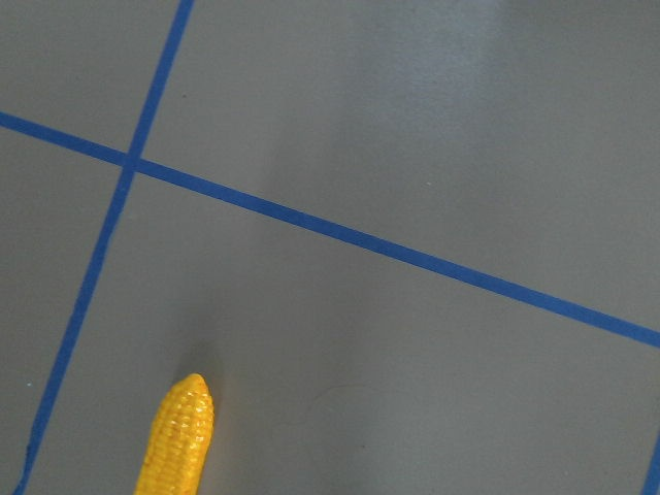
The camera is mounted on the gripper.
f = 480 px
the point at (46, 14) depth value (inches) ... 13.7
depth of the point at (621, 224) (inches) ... 12.7
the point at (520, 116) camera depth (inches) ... 12.9
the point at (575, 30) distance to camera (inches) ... 12.9
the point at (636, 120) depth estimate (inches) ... 12.8
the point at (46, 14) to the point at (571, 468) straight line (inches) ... 19.3
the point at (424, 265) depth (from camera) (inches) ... 12.9
